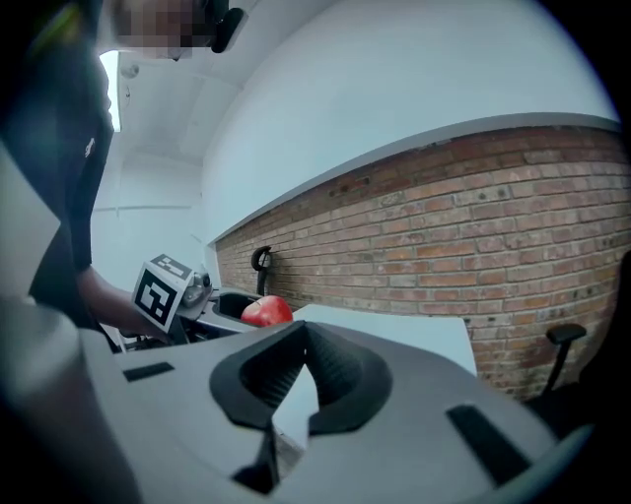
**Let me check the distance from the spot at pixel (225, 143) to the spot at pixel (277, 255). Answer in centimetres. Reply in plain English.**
About 147 centimeters apart.

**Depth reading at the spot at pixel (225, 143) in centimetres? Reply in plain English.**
131 centimeters from the camera.

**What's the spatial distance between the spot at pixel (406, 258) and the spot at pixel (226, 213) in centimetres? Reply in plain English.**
Around 151 centimeters, point to point.

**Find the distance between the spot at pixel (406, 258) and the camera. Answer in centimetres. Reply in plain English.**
It's about 54 centimeters away.

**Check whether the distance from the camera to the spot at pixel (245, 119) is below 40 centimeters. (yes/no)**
No

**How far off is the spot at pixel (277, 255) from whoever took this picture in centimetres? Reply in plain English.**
The spot at pixel (277, 255) sits about 106 centimeters away.

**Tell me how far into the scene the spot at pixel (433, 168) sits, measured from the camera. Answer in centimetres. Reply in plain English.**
Around 44 centimeters.

